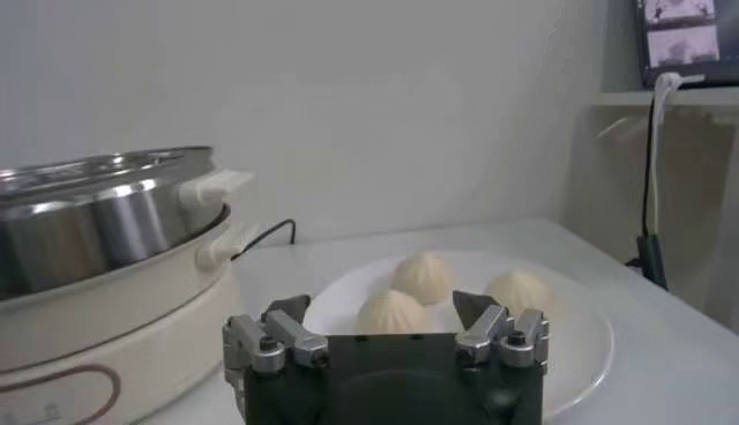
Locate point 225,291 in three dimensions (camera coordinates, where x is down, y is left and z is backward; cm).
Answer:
(7.8, 15.8, -40.9)

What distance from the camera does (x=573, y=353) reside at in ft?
1.186

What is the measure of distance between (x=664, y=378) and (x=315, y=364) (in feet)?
1.196

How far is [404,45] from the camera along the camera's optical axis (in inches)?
24.89

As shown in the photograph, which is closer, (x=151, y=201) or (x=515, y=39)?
(x=151, y=201)

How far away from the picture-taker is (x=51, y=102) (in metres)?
0.614

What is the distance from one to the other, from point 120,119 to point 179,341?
1.512 ft

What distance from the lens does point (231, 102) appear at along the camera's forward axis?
0.635 meters

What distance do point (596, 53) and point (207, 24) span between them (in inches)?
25.93

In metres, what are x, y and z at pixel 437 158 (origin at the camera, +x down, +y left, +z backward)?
(-0.109, -0.117, -0.689)

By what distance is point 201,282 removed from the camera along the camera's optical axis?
373mm

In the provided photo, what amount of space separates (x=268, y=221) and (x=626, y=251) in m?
0.718

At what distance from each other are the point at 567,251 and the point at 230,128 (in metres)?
0.606

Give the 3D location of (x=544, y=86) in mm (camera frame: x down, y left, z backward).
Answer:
(-235, -305, -669)

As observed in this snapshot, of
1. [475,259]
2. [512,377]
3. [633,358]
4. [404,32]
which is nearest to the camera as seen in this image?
[512,377]

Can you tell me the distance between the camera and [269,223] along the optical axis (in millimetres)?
696

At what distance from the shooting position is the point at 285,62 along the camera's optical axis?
625mm

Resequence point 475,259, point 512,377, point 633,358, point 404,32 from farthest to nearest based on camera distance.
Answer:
point 404,32 → point 475,259 → point 633,358 → point 512,377

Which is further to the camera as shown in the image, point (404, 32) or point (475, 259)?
point (404, 32)

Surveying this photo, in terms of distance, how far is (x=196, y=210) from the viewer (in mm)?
357

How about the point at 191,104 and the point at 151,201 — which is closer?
the point at 151,201

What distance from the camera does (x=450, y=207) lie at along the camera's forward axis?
71.6 cm

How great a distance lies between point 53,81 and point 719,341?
3.161 feet
